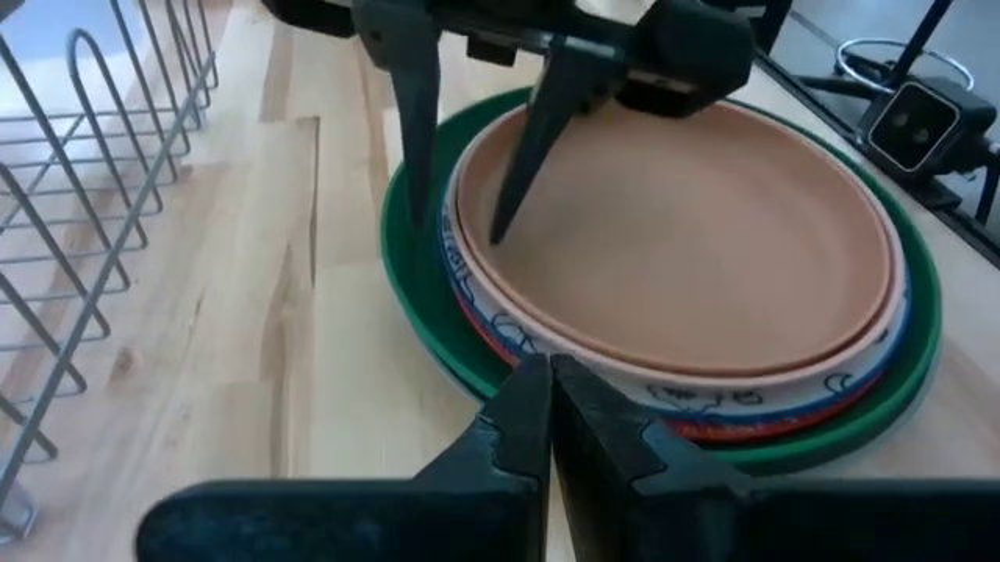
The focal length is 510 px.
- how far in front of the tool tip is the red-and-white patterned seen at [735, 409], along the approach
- 47 millimeters.
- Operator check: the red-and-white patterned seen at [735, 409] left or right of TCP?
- Right.
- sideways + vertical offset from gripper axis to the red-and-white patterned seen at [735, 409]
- Right: 66 millimeters; down: 41 millimeters.
